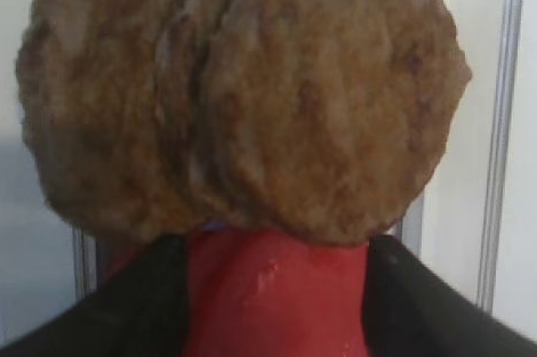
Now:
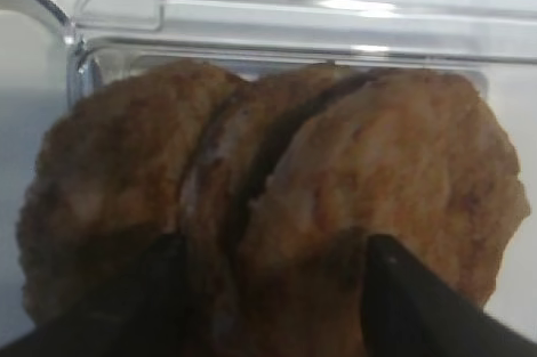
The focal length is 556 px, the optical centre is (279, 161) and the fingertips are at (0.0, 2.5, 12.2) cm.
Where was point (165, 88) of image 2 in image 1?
out of view
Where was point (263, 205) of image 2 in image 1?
[219, 38]
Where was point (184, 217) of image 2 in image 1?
[159, 71]
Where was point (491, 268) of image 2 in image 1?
[440, 131]
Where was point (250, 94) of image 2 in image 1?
out of view
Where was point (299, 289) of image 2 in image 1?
[252, 104]
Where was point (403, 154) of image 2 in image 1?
out of view
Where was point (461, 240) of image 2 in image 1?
[407, 99]
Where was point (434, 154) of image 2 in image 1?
[370, 3]
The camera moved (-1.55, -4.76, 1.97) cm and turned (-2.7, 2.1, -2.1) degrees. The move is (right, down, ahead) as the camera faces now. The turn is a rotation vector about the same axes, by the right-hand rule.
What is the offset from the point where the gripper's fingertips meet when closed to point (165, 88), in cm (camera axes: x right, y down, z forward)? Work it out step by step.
Match in image 1: out of view, so can't triangulate
Depth ≈ 12.8 cm
Right of the camera = (x − centre x) × depth ÷ focal length = (165 − 279) × 12.8 ÷ 556 = -2.6 cm
Down from the camera = (y − centre y) × depth ÷ focal length = (88 − 161) × 12.8 ÷ 556 = -1.7 cm
From the fingertips = (right, down, depth) − fingertips = (-2.6, -1.7, 12.8) − (0.0, 2.5, 12.2) = (-2.6, -4.2, 0.6) cm
Between the fingers? no
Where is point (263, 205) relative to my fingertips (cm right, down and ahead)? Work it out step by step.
Match in image 1: (219, 38)
Lens distortion: small
With the camera's turn undone = (219, 38) rotated by (2.7, -2.1, 2.1) degrees = (203, 7)
Shift in y = 7 − 205 = -198 px
Pixels from centre = 7 − 161 = -154 px
Depth = (focal length × move down − pixels from centre × move ahead) ÷ shift = (556 × (-4.76) − (-154) × 1.97) ÷ (-198) = (-2646.56 − (-303.38)) ÷ (-198) = -2343.18 ÷ (-198) = 11.8 cm
Right of the camera = (x − centre x) × depth ÷ focal length = (263 − 279) × 11.8 ÷ 556 = -0.3 cm
Down from the camera = (y − centre y) × depth ÷ focal length = (205 − 161) × 11.8 ÷ 556 = 0.9 cm
From the fingertips = (right, down, depth) − fingertips = (-0.3, 0.9, 11.8) − (0.0, 2.5, 12.2) = (-0.3, -1.6, -0.4) cm
Between the fingers? maybe
